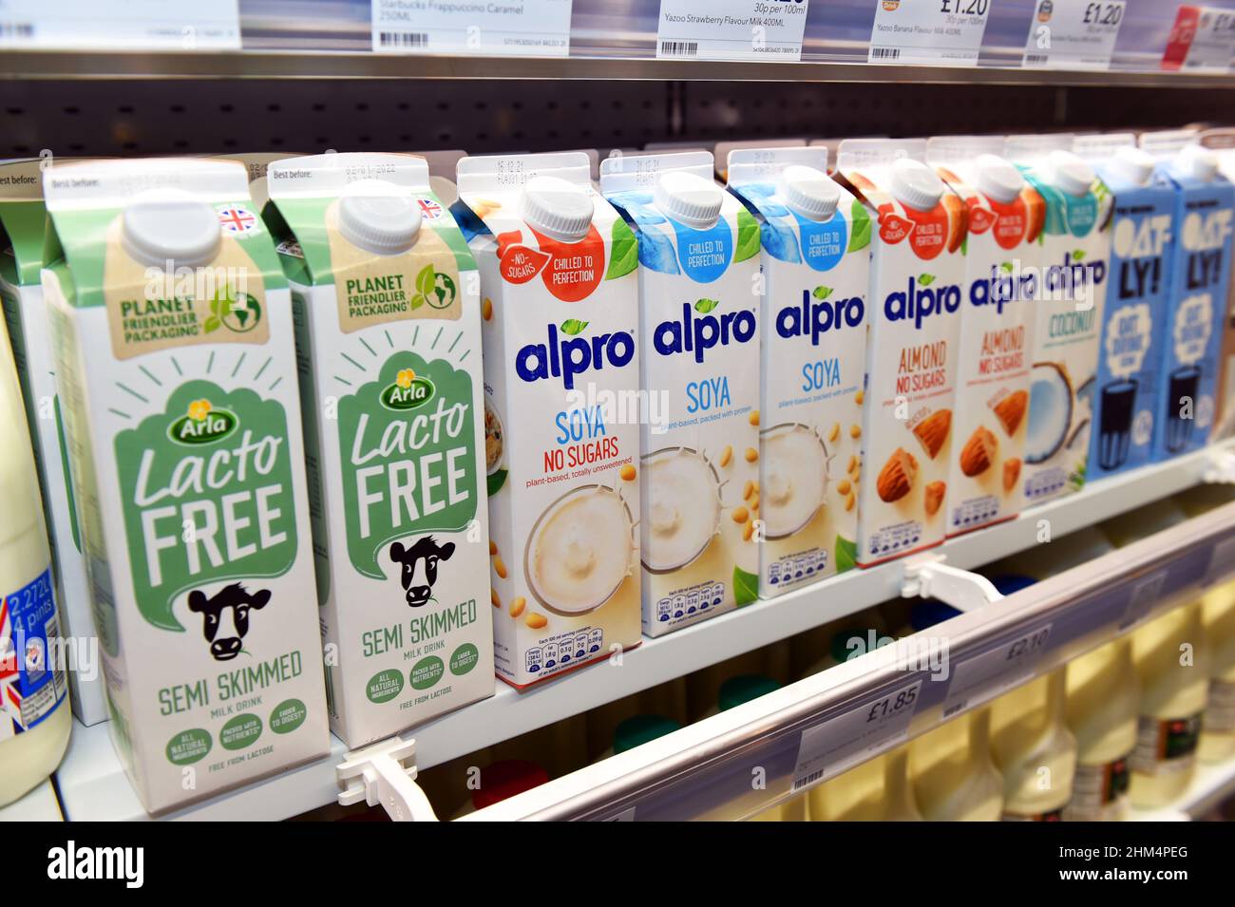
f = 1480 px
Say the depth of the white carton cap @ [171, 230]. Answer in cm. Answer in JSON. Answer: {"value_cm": 48}
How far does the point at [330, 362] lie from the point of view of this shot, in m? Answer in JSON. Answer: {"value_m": 0.51}
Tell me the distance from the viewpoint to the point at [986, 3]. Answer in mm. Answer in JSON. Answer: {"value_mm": 673}
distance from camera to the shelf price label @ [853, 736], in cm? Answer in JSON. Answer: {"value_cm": 62}
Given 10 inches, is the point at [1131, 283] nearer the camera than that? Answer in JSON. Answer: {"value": false}
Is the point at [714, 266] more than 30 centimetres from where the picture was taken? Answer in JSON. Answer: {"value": true}
